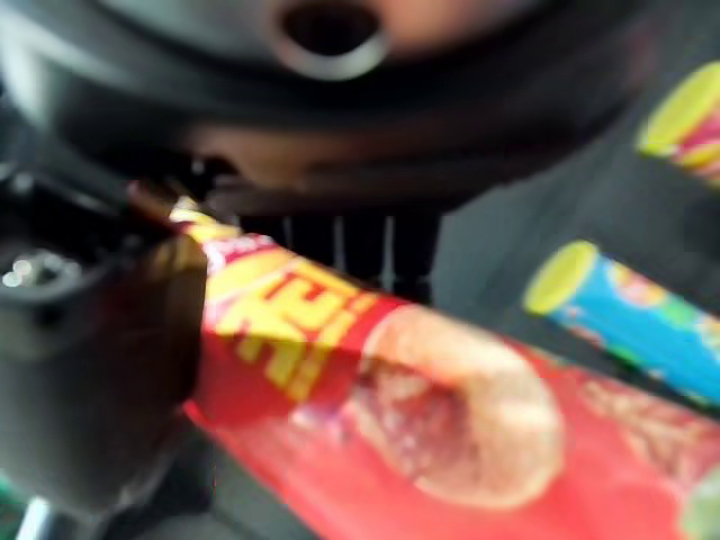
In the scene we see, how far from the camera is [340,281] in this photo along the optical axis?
0.091 metres

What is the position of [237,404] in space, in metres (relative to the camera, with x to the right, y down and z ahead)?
(-0.028, 0.028, 0.078)

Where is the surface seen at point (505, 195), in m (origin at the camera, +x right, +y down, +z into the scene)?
(0.180, -0.106, 0.417)

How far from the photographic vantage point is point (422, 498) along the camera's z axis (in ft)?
0.213

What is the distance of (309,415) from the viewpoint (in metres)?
0.071

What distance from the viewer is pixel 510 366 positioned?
76 mm

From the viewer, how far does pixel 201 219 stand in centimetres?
12.0

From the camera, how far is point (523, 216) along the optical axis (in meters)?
0.414

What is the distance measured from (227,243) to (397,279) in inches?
2.30

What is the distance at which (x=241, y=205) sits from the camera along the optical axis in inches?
2.96

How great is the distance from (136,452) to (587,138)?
10.5 centimetres

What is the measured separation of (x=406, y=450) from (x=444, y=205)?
5.2cm

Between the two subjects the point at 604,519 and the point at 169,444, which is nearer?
the point at 604,519

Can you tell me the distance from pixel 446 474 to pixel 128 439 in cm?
6.2

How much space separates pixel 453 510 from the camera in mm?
63

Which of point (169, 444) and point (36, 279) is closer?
point (36, 279)

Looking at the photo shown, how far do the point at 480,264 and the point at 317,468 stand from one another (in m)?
0.401

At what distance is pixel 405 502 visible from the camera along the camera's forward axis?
0.065 meters

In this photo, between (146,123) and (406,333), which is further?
(406,333)

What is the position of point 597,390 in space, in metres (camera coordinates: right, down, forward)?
(0.051, 0.023, 0.072)

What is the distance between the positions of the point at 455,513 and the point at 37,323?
73 mm
